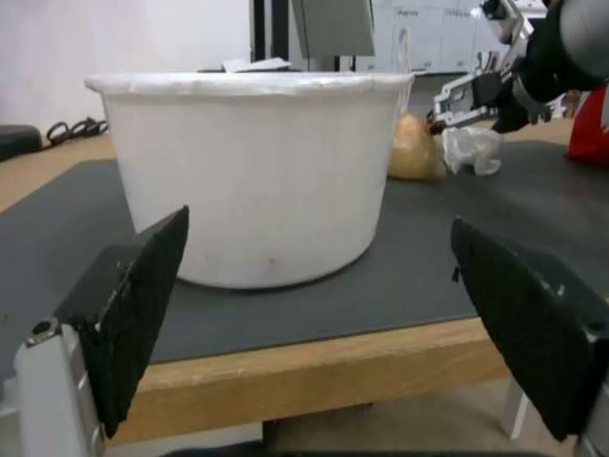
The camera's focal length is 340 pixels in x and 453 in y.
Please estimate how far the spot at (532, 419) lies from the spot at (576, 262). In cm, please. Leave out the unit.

121.2

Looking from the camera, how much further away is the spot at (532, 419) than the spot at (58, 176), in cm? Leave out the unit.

78.9

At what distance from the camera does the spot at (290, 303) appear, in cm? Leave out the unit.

20.4

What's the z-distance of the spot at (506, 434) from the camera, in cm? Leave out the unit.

114.7

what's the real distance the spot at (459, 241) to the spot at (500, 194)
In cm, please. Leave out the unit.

29.5

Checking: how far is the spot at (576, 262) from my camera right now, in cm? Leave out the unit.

24.2

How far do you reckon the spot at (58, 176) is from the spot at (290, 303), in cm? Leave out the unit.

35.8

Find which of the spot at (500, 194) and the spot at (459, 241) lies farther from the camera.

spot at (500, 194)

